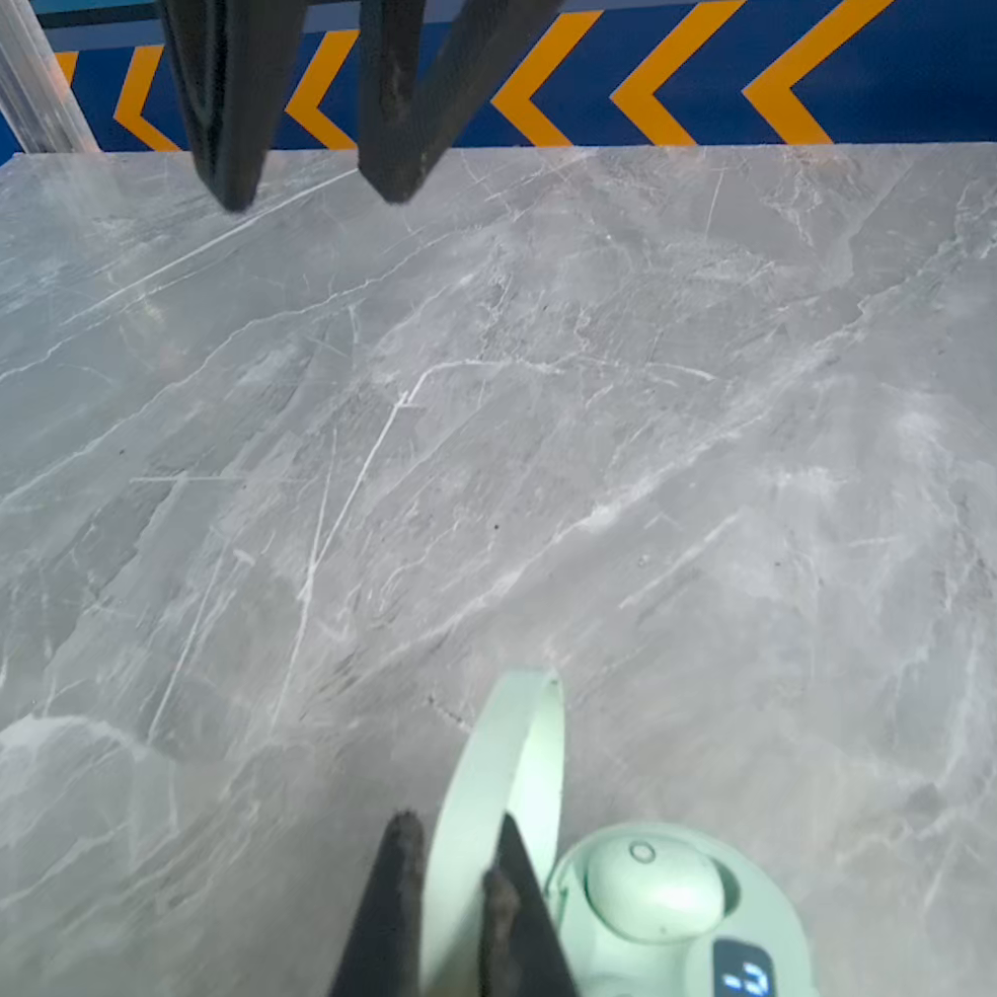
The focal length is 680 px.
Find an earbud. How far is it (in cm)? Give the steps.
Pixel: (655, 888)
Opposite edges: (586, 889), (723, 889)
Apparent size = 723 − 586 = 137 px
Actual size ≈ 2.2 cm
Distance = focal length × actual size ÷ apparent size = 680 × 2.2 ÷ 137 = 10.9 cm
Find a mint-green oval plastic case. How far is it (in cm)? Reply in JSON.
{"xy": [507, 777], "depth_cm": 9.2}
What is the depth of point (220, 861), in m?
0.183
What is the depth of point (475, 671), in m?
0.207
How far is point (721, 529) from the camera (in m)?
0.227
